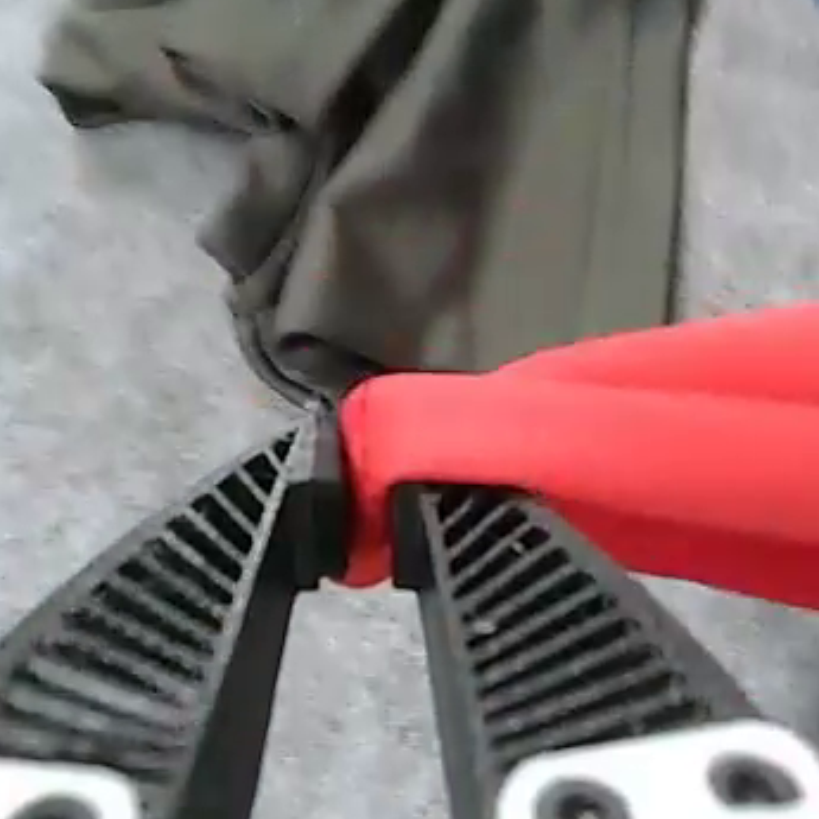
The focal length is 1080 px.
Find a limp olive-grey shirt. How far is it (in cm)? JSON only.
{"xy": [449, 112], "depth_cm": 22.9}
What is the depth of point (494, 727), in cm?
8.3
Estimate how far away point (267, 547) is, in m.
0.108
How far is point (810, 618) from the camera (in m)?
0.185
